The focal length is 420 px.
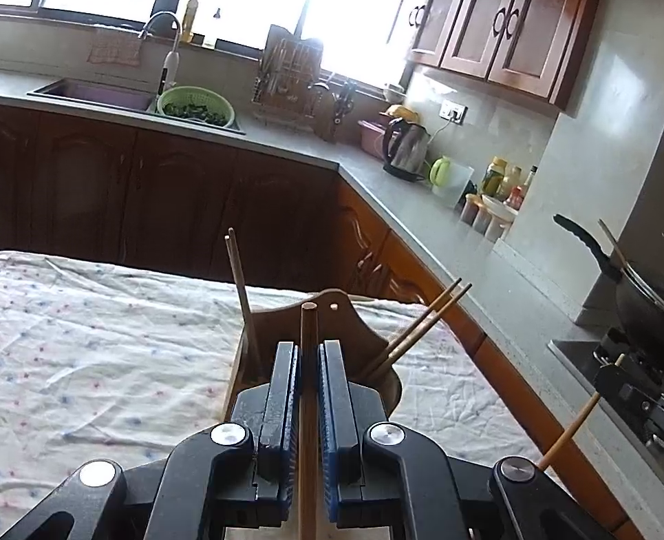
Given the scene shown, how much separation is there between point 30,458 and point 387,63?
2.269 metres

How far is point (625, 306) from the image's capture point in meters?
0.684

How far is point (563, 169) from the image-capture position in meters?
0.992

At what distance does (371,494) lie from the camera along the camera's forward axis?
2.74 inches

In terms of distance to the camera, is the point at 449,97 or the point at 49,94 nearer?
the point at 49,94

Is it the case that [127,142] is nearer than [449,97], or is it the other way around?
[127,142]

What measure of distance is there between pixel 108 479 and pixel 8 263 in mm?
600

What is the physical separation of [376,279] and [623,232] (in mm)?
675

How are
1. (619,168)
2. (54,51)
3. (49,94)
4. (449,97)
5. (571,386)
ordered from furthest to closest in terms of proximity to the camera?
(449,97) → (54,51) → (49,94) → (619,168) → (571,386)

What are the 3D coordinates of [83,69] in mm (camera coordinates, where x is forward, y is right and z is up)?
(1463, -1069, 861)

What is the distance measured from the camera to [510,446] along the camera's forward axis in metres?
0.536

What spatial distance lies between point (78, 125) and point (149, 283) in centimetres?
91.2

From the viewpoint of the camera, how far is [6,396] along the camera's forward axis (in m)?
0.324

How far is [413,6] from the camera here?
5.330 feet

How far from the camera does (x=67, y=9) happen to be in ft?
4.704

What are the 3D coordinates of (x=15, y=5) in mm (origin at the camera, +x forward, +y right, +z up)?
(1295, -1488, 1242)

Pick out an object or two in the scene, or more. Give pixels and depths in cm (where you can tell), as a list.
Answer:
- wok (662, 317): 57.2 cm
- table (48, 344): 40.8 cm
- wooden utensil holder (349, 327): 39.6 cm
- wooden chopstick (306, 454)

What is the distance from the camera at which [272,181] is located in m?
1.448
